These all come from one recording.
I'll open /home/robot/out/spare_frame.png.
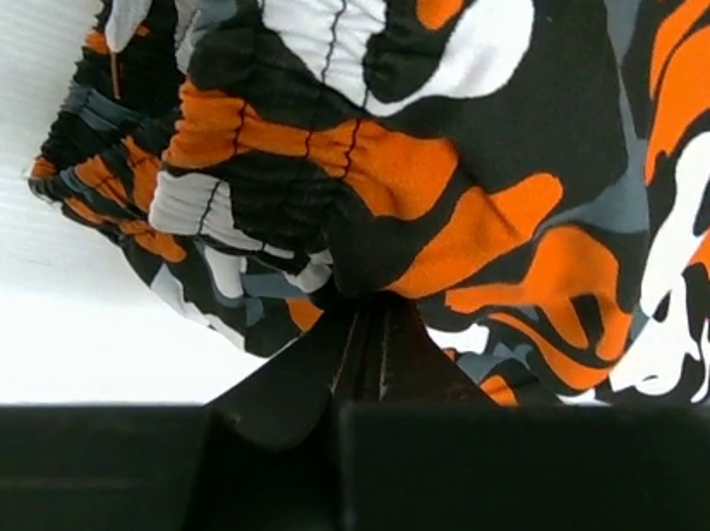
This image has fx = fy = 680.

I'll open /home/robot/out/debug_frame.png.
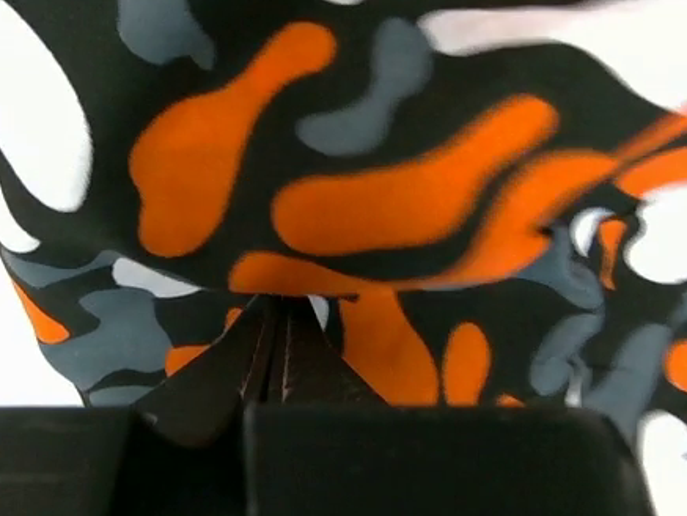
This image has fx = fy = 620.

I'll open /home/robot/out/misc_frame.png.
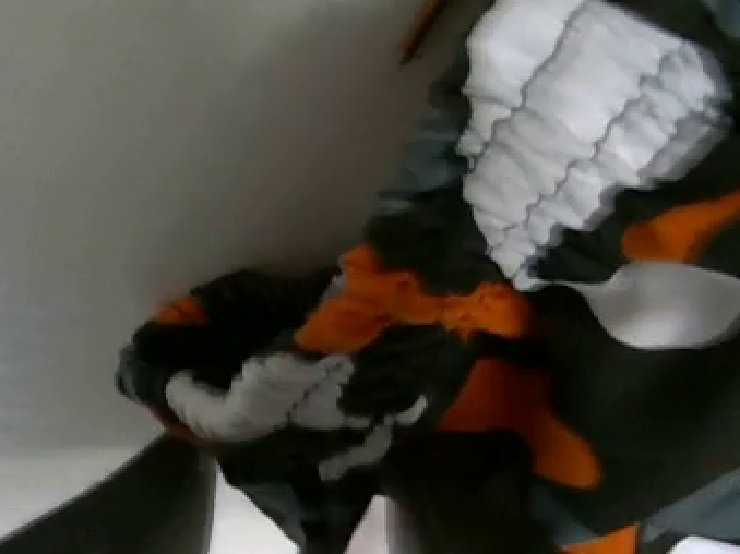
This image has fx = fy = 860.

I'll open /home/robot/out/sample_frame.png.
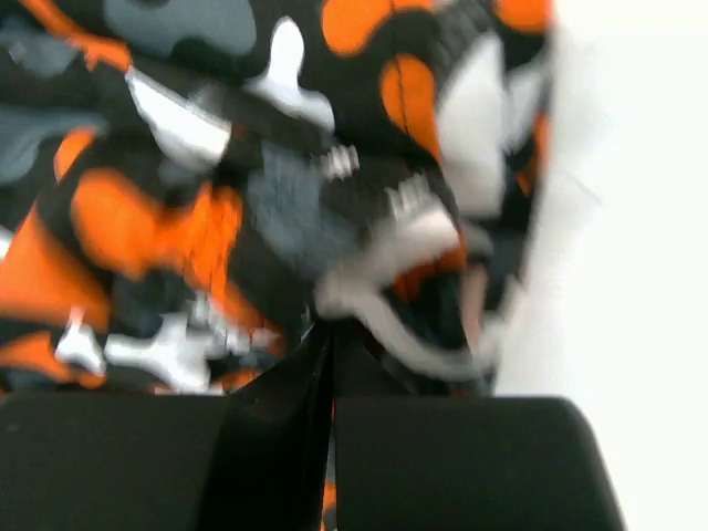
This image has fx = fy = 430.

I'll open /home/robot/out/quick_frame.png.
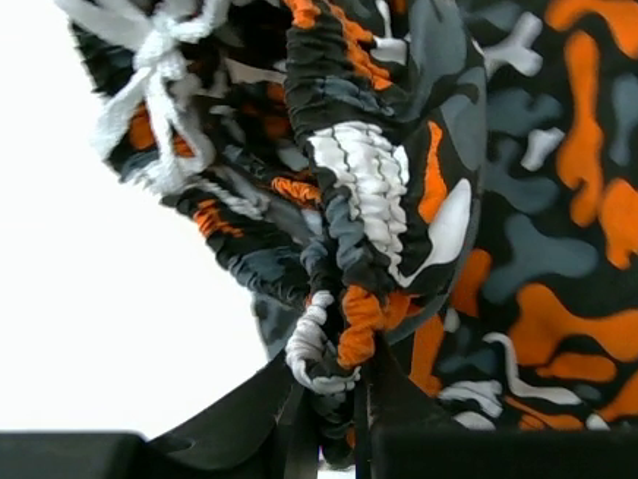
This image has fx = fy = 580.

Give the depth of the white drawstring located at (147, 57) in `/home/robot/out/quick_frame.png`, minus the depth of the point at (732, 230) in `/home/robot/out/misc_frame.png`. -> 2.9 in
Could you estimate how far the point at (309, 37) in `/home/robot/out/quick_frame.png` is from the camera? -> About 5.8 in
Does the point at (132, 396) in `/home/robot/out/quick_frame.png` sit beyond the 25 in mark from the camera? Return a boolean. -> False
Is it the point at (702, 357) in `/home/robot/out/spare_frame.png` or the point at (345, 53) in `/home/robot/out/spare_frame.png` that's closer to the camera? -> The point at (345, 53) in `/home/robot/out/spare_frame.png`
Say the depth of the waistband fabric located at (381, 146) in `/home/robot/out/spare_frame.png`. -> About 4.5 in
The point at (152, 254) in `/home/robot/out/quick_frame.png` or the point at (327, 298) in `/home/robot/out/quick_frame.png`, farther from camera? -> The point at (152, 254) in `/home/robot/out/quick_frame.png`
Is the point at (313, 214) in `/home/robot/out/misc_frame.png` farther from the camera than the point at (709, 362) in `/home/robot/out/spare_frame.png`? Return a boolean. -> False
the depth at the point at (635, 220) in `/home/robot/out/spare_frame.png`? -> About 5.3 in
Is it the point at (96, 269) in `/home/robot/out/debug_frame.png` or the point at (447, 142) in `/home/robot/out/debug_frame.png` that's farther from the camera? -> The point at (96, 269) in `/home/robot/out/debug_frame.png`
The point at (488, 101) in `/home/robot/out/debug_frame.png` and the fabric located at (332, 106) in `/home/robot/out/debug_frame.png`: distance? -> About 1.0 in
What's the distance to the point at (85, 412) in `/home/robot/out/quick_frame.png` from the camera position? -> About 16.5 in
